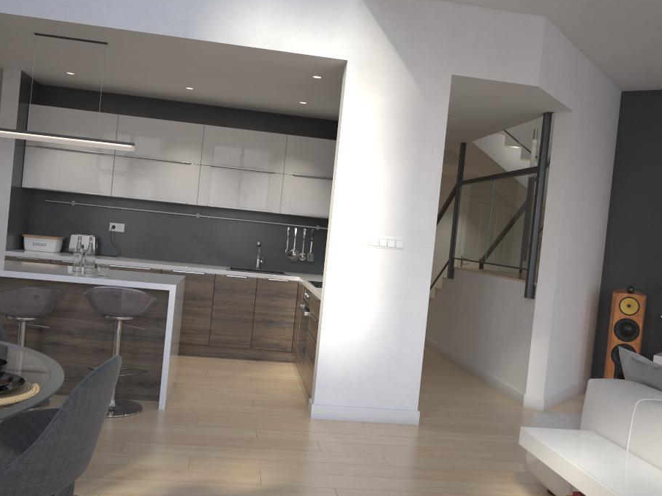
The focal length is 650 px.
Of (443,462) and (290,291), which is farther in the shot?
(290,291)

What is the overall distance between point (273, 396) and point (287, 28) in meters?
2.72

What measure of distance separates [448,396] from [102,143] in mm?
3472

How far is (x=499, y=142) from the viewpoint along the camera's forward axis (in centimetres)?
882

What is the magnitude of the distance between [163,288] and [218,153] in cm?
239

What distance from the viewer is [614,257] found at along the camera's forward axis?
21.3 feet

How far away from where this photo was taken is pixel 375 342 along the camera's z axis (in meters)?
4.57

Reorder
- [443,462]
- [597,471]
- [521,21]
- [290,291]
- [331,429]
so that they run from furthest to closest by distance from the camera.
[290,291], [521,21], [331,429], [443,462], [597,471]

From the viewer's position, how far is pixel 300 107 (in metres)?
6.32

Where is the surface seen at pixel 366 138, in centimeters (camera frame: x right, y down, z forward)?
(24, -76, 451)

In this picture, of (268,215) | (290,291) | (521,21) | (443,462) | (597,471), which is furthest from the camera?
(268,215)

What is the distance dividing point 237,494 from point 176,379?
2272 millimetres

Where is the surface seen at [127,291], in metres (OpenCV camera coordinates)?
(-1.28, 0.27, 4.09)

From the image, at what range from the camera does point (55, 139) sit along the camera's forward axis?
4.59m

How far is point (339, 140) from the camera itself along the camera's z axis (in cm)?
452

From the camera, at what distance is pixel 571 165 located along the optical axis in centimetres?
546

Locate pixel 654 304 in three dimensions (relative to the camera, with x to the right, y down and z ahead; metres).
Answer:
(3.11, 0.55, 6.25)

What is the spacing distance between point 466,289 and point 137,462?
4536 mm

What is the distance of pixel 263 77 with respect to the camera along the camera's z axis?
17.2 feet

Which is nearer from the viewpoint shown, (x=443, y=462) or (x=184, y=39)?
(x=443, y=462)

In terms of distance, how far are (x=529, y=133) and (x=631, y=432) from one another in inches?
262

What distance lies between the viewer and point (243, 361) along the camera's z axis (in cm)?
620

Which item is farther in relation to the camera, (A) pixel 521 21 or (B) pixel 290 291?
(B) pixel 290 291
